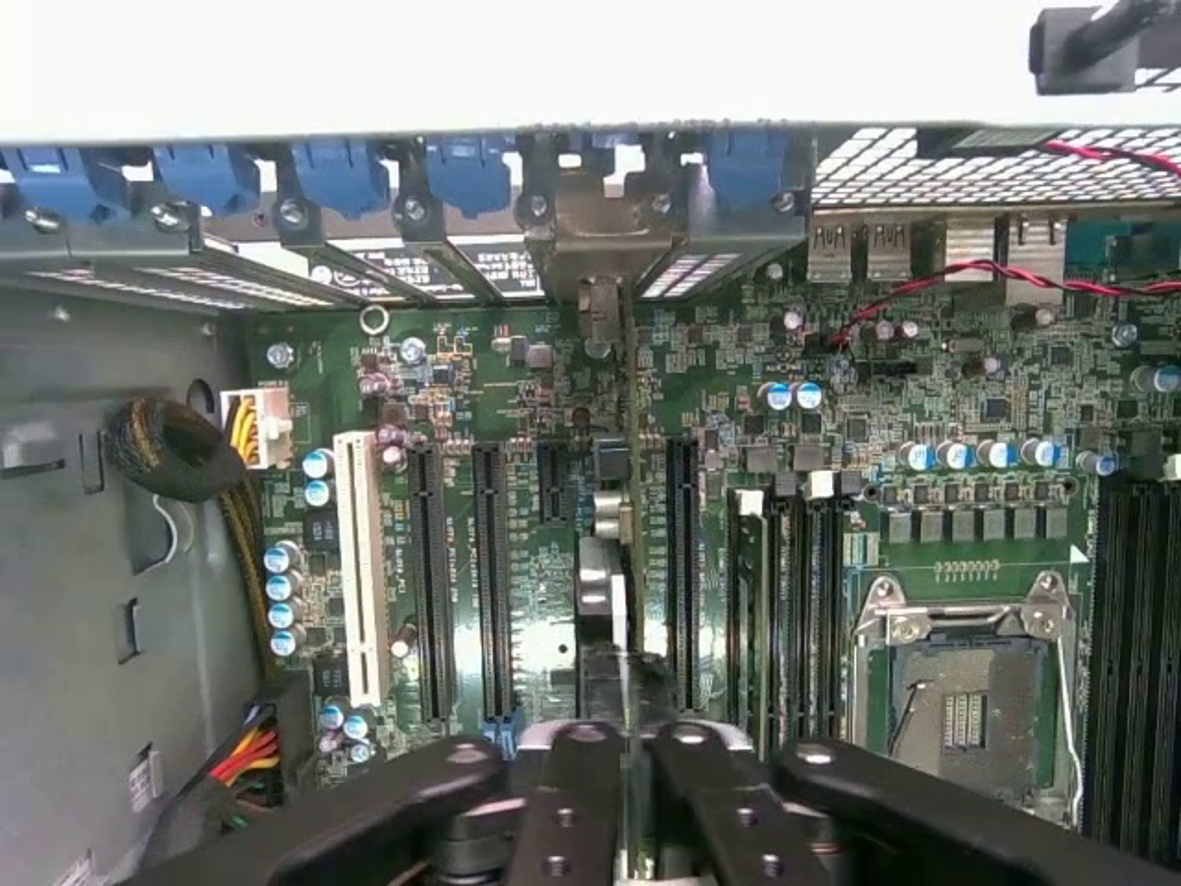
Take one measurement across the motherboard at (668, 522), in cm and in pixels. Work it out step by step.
Physical span ~ 27.4 cm
Opposite edges: (262, 499), (1096, 547)
Span in pixels = sqrt((1096 - 262)**2 + (547 - 499)**2) = 835 px
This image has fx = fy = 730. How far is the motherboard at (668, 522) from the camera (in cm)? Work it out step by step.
Depth = focal length * physical span / span in pixels = 730 * 27.4 / 835 = 24.0 cm
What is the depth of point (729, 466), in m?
0.23
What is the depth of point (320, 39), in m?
0.08
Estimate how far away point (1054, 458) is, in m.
0.23
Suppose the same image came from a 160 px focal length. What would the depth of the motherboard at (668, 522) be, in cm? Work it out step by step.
Depth = focal length * physical span / span in pixels = 160 * 27.4 / 835 = 5.3 cm
